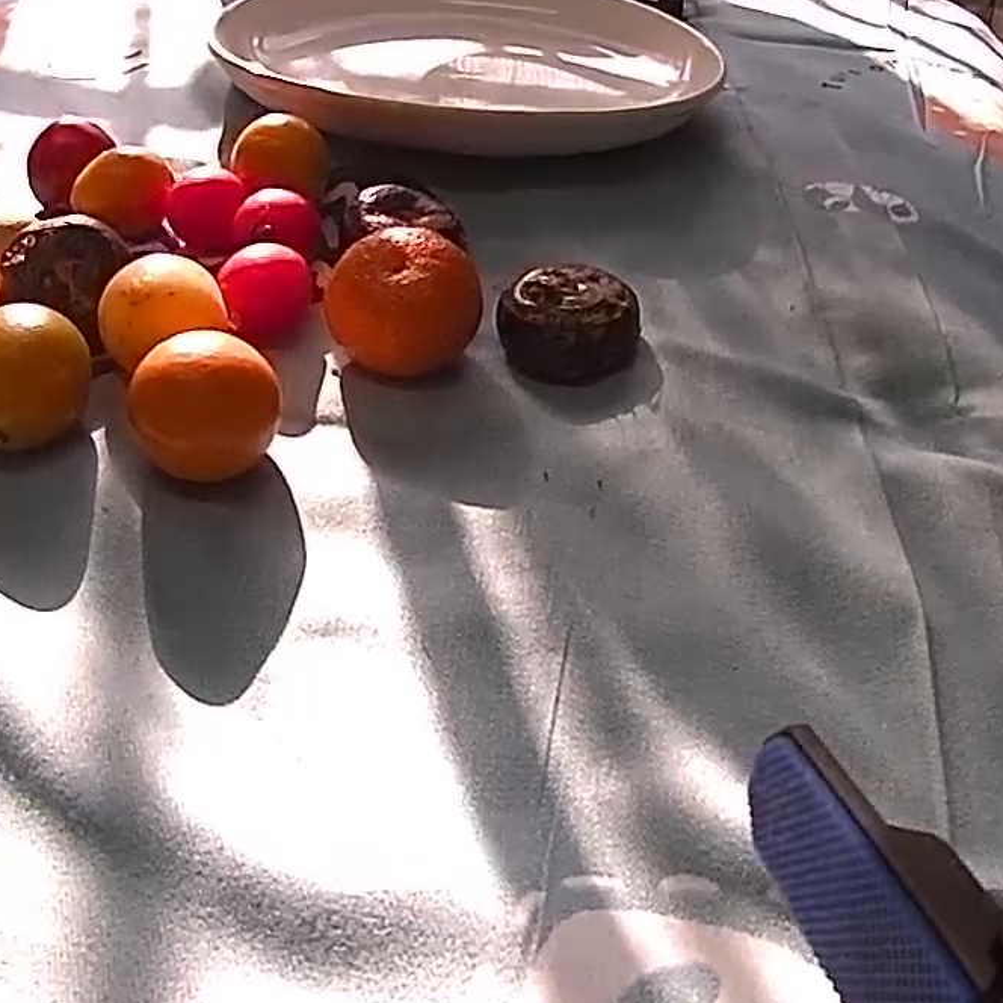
The dark fruit at (568, 322) is not as close as the tangerine at (399, 302) to which side edge of the photo, right or left? -> left
Between the dark fruit at (568, 322) and the tangerine at (399, 302), which would max() with key set to pixel x return, the tangerine at (399, 302) or the dark fruit at (568, 322)? -> the dark fruit
